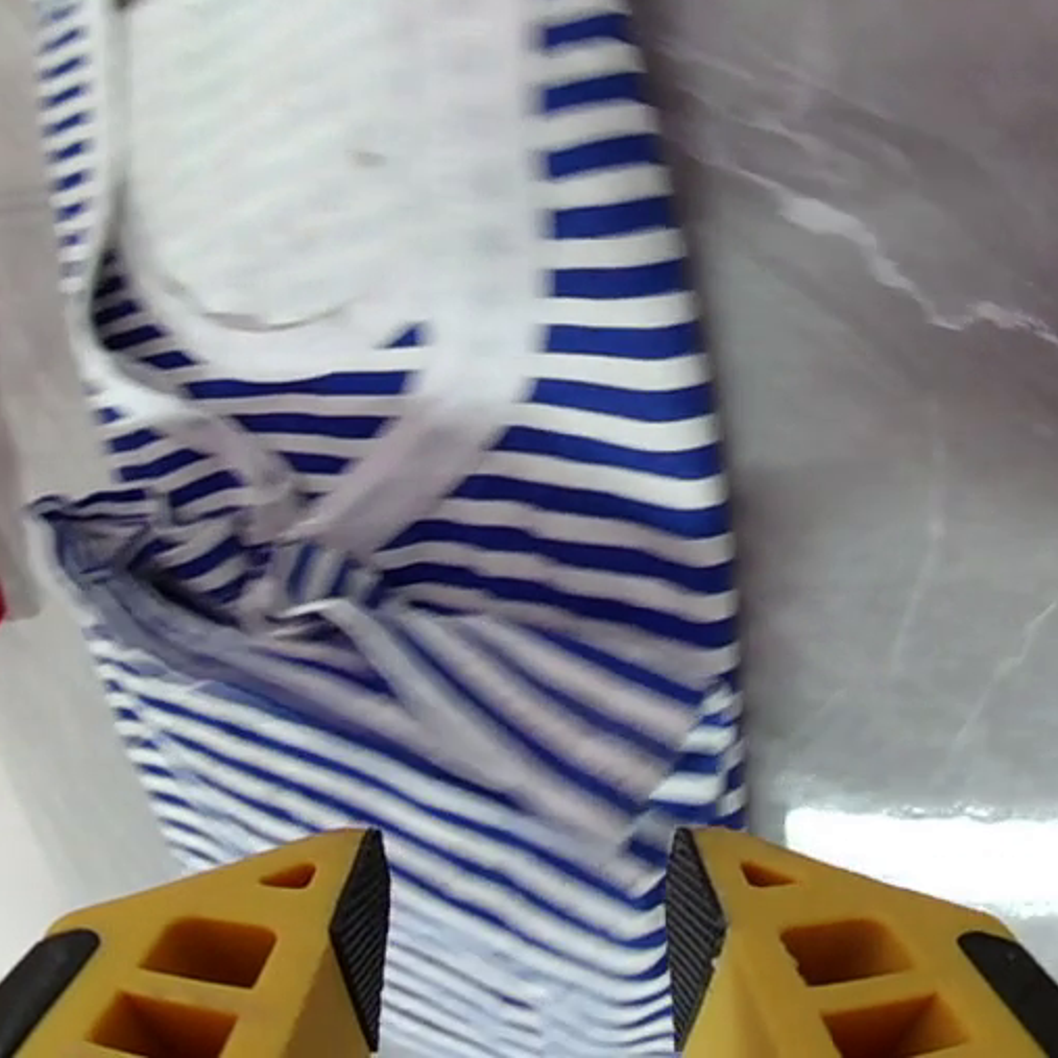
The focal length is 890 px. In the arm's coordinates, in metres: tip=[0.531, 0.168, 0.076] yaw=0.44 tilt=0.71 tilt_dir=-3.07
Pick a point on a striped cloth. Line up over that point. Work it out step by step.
Striped cloth: pixel (495, 677)
Going straight down, the gripper lands at: (778, 652)
Error right in the image ~ -0.035 m
Error up in the image ~ -0.002 m
Image right, in the arm's axes = (cos(yaw), sin(yaw)) = (cos(0.44), sin(0.44)) = (0.905, 0.426)
Image up, in the arm's axes = (-sin(yaw), cos(yaw)) = (-0.426, 0.905)
Move = error right * image right + error up * image up = -0.035 * (0.905, 0.426) + (-0.002) * (-0.426, 0.905) = (-0.031, -0.017) m
Goal = tip + move = (0.531, 0.168) + (-0.031, -0.017) = (0.500, 0.151) m
Length of the move = sqrt((-0.031)**2 + (-0.017)**2) = 0.035 m
Lined up already (within 0.02 m)? 0.035 >= 0.02, so no
